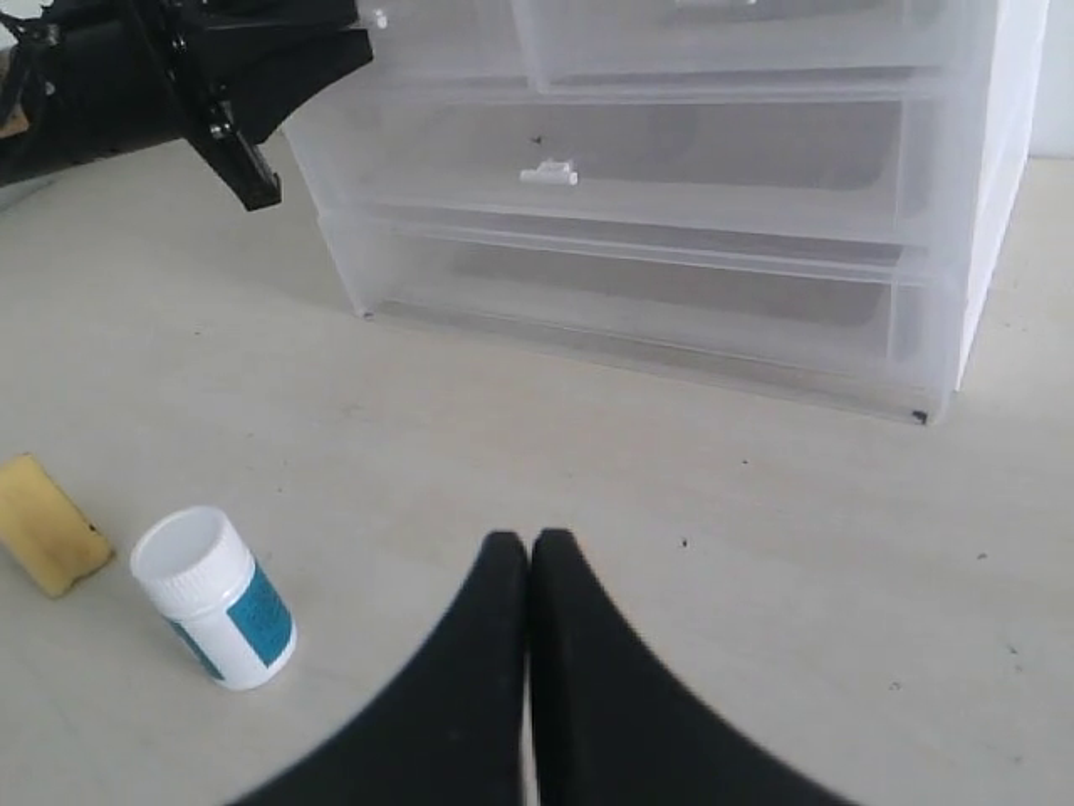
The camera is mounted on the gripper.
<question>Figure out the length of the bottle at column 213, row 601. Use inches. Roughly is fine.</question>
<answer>3</answer>
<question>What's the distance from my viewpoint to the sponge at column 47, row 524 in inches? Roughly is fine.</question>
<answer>15</answer>
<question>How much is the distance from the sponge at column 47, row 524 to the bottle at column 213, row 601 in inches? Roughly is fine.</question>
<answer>6</answer>
